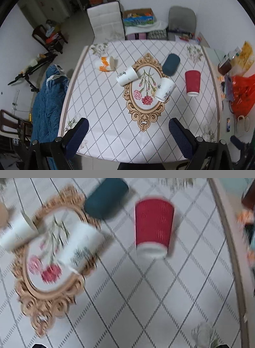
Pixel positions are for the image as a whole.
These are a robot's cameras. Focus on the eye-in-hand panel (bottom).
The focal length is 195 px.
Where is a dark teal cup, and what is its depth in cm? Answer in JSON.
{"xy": [107, 197], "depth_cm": 39.7}
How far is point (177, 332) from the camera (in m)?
0.349
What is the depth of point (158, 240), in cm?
34.6
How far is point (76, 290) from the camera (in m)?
0.378
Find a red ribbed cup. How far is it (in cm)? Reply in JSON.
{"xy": [153, 230], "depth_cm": 34.7}
